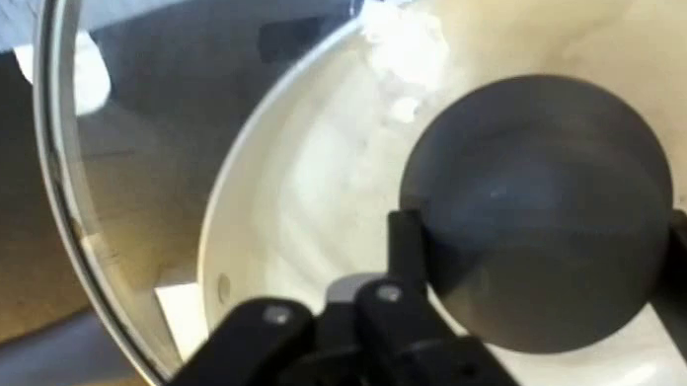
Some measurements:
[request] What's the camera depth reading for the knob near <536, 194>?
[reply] Approx. 14.7 centimeters
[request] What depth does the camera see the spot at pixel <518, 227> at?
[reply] Approx. 14.9 centimeters
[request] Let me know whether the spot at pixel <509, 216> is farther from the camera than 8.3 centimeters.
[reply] Yes
